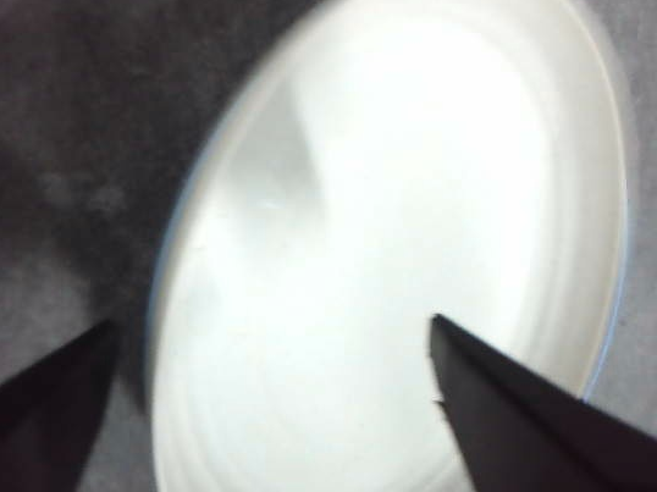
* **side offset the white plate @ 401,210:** Right 4 cm.
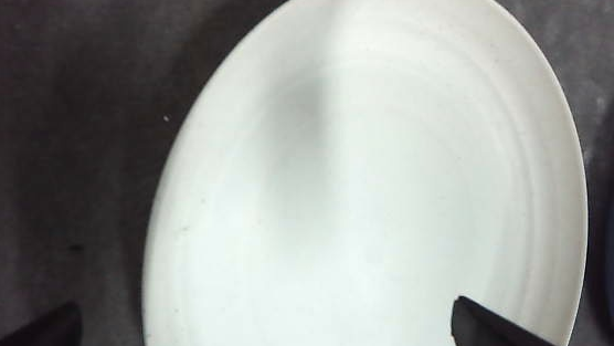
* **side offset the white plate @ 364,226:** Right 4 cm.
